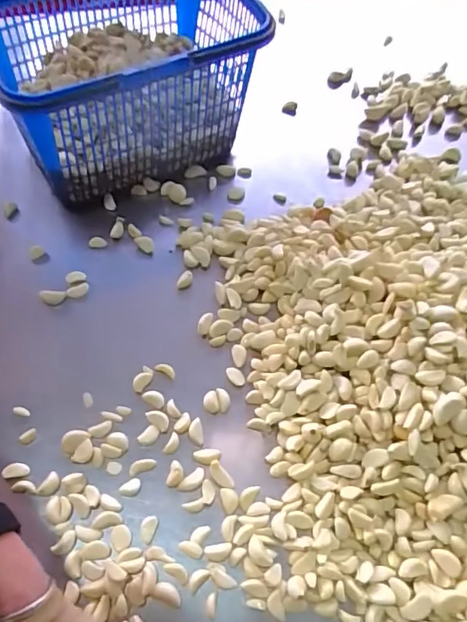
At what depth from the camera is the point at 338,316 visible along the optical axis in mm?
553

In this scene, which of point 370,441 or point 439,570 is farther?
point 370,441

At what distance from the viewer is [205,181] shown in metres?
0.757

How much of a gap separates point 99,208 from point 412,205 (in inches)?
16.12

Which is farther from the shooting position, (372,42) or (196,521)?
(372,42)

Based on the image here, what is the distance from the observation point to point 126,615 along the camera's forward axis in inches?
15.08

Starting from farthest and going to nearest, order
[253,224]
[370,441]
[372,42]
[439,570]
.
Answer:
1. [372,42]
2. [253,224]
3. [370,441]
4. [439,570]

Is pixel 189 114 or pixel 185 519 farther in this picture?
pixel 189 114

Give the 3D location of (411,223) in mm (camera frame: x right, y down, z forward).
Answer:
(209, -92, 678)

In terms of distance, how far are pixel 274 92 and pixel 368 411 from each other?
0.558 m

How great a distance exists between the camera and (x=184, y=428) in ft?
1.660

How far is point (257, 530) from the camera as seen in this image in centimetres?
44.0

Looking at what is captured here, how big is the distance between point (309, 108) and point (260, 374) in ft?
1.637

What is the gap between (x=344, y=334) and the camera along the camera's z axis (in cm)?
55.2

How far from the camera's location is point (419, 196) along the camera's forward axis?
719 mm

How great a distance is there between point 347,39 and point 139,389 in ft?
2.418

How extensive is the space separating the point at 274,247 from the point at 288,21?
1.860ft

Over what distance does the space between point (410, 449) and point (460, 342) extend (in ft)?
0.384

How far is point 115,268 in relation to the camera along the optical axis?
639 millimetres

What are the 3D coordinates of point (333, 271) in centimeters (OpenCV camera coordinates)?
(10.3, -3.3, 58.6)

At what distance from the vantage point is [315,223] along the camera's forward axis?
67.1 cm

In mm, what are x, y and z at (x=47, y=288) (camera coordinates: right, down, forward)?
(-233, -20, 606)

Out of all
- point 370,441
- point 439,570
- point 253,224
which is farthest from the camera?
point 253,224
